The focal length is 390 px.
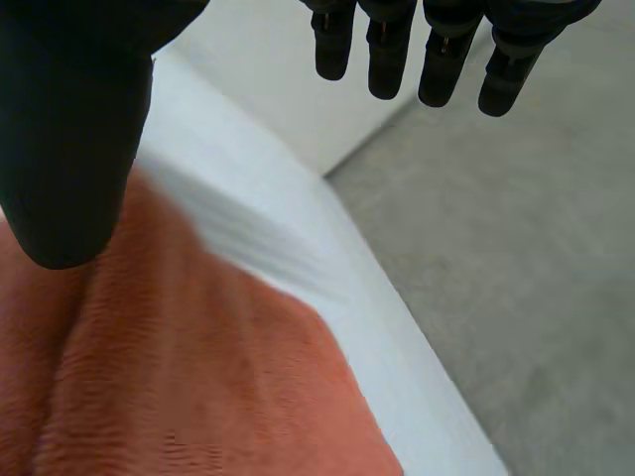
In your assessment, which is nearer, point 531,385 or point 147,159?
point 147,159

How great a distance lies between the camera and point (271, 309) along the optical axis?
0.302 metres

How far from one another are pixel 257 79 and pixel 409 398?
58.5 cm

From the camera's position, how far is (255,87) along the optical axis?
0.726m

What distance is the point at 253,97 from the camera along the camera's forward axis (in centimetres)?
73.9

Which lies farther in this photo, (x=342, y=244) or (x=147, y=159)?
(x=342, y=244)

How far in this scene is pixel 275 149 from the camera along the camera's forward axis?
0.734m

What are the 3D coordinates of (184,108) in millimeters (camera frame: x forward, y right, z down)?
(487, -163, -158)

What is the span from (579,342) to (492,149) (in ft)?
1.192

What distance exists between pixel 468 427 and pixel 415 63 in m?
0.680

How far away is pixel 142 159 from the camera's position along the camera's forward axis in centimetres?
32.5

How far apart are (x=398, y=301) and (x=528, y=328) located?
0.205 meters

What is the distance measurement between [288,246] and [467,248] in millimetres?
390

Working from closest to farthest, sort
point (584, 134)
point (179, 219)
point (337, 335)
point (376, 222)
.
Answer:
point (179, 219)
point (337, 335)
point (584, 134)
point (376, 222)

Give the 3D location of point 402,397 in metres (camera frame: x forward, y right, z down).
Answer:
(0.411, 0.093, 0.172)

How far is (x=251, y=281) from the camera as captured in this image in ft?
1.028

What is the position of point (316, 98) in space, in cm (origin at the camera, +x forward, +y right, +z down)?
(78.8, 0.4, -27.5)

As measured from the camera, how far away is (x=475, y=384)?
0.608m

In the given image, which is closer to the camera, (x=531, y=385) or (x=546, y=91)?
(x=531, y=385)

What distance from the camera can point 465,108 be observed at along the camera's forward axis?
2.604ft

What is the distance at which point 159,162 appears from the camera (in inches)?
13.60

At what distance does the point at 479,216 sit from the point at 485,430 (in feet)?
1.145

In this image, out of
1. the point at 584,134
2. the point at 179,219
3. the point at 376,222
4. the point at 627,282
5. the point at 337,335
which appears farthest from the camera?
the point at 376,222
